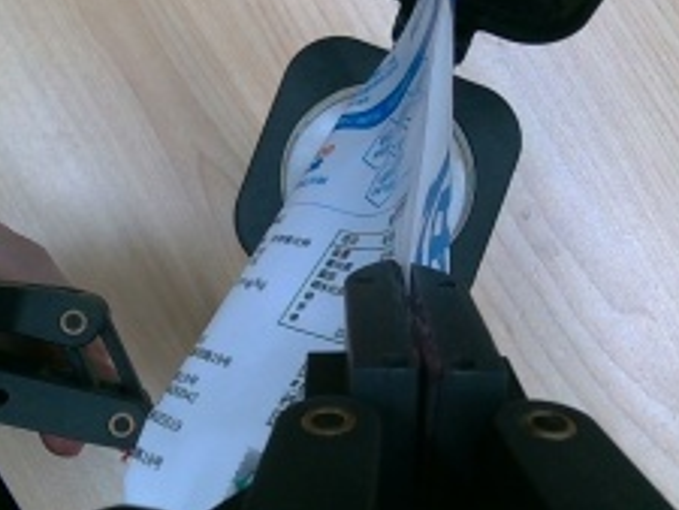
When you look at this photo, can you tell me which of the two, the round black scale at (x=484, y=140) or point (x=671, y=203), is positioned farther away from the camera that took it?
point (x=671, y=203)
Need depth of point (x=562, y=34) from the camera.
17.8 cm
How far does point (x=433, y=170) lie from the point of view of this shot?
12.8 cm
